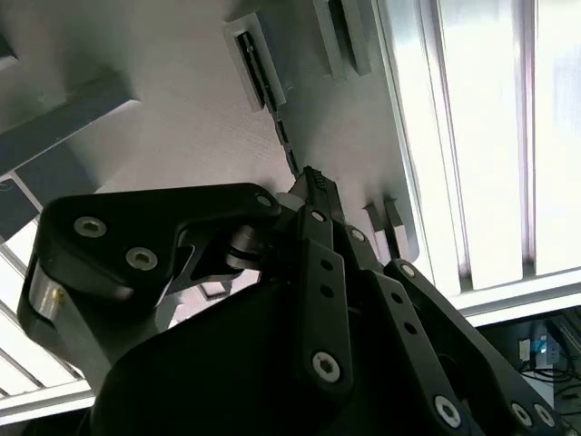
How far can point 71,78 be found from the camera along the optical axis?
0.550ft

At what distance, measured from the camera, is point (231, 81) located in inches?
6.56

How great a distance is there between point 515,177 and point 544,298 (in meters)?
0.102

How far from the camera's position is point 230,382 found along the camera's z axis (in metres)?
0.062

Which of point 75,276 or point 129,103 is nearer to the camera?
point 75,276

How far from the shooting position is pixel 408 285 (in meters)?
0.116

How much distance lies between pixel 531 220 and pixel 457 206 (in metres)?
0.046

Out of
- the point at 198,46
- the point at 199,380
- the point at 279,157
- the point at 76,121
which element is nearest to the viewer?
the point at 199,380

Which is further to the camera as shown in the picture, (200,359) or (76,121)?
(76,121)

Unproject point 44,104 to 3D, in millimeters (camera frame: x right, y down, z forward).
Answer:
(-120, -54, 174)

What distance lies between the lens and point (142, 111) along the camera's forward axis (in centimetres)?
17.5

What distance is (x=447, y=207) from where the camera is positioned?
0.673ft

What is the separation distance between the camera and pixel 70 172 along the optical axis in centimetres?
18.0

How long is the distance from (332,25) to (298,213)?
71 millimetres

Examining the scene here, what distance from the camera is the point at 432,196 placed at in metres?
0.202

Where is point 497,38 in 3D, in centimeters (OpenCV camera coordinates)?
(9.3, -7.9, 15.9)

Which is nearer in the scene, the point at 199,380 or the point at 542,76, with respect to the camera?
the point at 199,380

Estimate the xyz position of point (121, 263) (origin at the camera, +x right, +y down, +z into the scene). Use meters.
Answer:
(-0.034, 0.010, 0.072)

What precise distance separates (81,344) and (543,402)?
4.18 inches

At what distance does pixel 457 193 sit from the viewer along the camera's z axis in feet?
0.657

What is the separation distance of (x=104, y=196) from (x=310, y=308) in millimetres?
55

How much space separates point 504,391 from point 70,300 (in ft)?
0.320

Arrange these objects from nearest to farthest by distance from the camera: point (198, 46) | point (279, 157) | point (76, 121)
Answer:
point (76, 121) → point (198, 46) → point (279, 157)
